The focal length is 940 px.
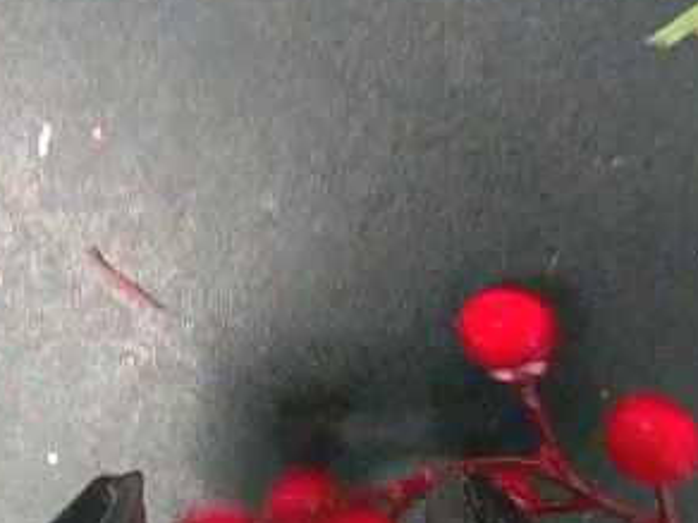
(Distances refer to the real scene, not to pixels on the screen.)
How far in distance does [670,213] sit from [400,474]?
4.1cm

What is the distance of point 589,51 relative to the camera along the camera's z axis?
9.8cm

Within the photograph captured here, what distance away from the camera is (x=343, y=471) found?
4.35 inches

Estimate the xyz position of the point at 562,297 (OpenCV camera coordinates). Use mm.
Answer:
(23, 4, 104)

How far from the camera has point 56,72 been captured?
0.342ft

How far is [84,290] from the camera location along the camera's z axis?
0.11 metres

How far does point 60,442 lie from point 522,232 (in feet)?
0.20

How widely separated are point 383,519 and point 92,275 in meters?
0.04

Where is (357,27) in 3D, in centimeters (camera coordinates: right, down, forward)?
(0.1, -2.5, 10.0)

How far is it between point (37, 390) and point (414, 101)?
57mm

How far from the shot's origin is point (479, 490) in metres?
0.09

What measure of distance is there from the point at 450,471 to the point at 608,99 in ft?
0.14

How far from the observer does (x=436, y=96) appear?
0.330 ft

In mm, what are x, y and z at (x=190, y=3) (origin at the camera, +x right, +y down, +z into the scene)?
(-18, -29, 101)

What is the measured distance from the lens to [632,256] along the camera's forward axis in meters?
0.10

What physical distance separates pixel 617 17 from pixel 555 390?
0.04m

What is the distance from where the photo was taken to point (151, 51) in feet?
0.34

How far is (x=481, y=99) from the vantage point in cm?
10.0
